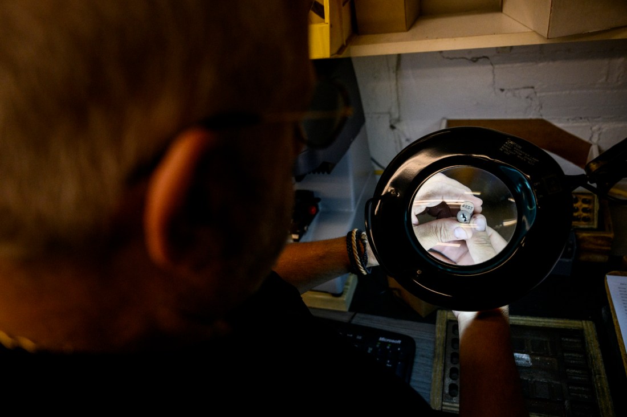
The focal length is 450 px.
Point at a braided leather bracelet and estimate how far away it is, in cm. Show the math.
Location: (357, 251)
Edges: (354, 229), (361, 274)
Size in the image = √((361 - 354)² + (274 - 229)²) = 46 px
Physical size ≈ 6.5 cm
Distance from the camera = focal length × physical size / size in the image = 450 × 6.5 / 46 = 63.6 cm
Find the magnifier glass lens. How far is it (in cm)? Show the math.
Location: (464, 215)
Edges: (410, 215), (516, 215)
Size in the image = 516 - 410 = 106 px
Physical size ≈ 12.5 cm
Distance from the camera = focal length × physical size / size in the image = 450 × 12.5 / 106 = 53.1 cm
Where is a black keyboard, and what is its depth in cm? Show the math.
Location: (381, 346)
Edges: (325, 318), (413, 363)
Size in the image = √((413 - 325)² + (363 - 318)²) = 99 px
Physical size ≈ 14.6 cm
Distance from the camera = focal length × physical size / size in the image = 450 × 14.6 / 99 = 66.4 cm
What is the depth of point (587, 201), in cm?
75.9
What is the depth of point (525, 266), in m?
0.47
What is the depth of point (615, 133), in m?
0.76
